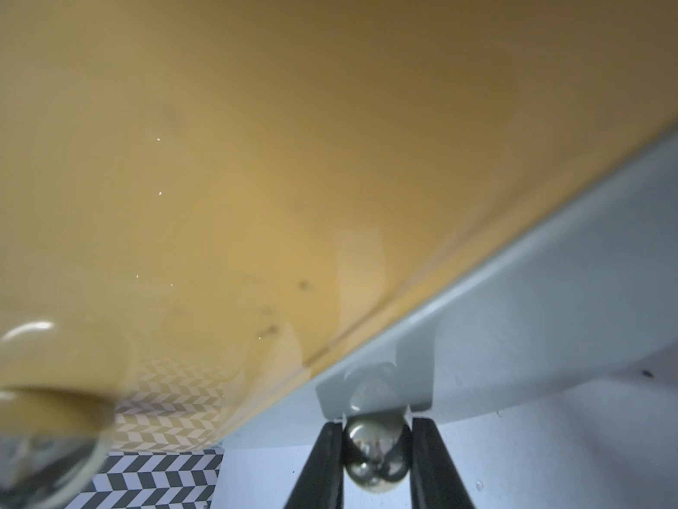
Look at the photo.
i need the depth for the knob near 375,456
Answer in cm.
~8.1 cm
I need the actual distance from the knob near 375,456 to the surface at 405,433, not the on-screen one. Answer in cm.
~1.1 cm
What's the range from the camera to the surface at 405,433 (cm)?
~8.5 cm
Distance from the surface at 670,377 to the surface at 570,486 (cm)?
~4.3 cm
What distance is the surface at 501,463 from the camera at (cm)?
~10.4 cm
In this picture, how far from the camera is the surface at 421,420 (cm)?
~8.4 cm
